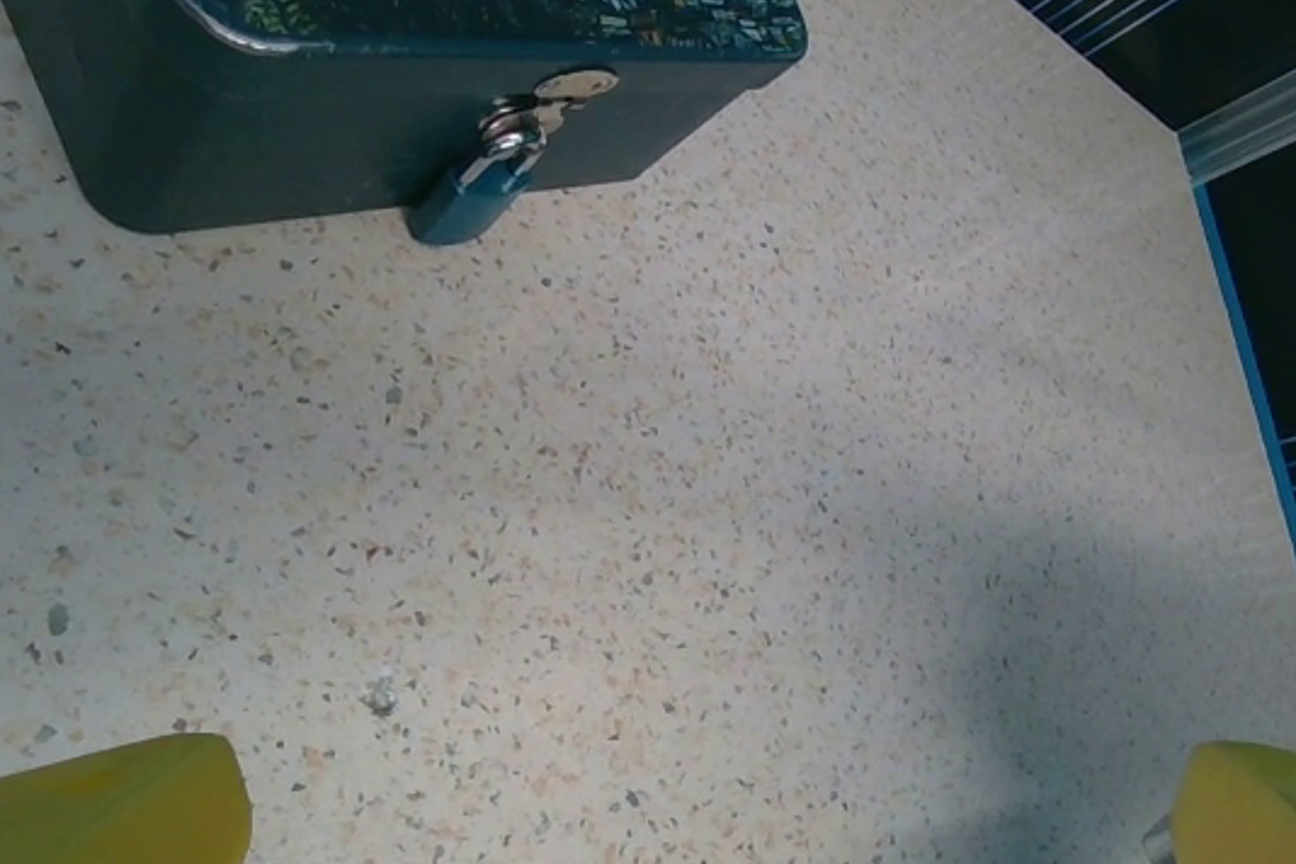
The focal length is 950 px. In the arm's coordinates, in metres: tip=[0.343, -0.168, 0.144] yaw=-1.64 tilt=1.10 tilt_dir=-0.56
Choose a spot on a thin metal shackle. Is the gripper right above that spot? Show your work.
Thin metal shackle: pixel (501, 149)
Spot straight below the gripper: (251, 825)
Offset right in the image ≈ 0.014 m
Offset up in the image ≈ 0.147 m
Image right, in the arm's axes = (cos(yaw), sin(yaw)) = (cos(-1.64), sin(-1.64)) = (-0.069, -0.998)
Image up, in the arm's axes = (-sin(yaw), cos(yaw)) = (0.998, -0.069)
Move = offset right × image right + offset up × image up = 0.014 × (-0.069, -0.998) + 0.147 × (0.998, -0.069) = (0.146, -0.024) m
Goal = tip + move = (0.343, -0.168) + (0.146, -0.024) = (0.489, -0.192) m
Distance to move = √(0.146² + (-0.024)²) = 0.148 m
Lined up (within 0.02 m)? 0.148 ≥ 0.02, so no
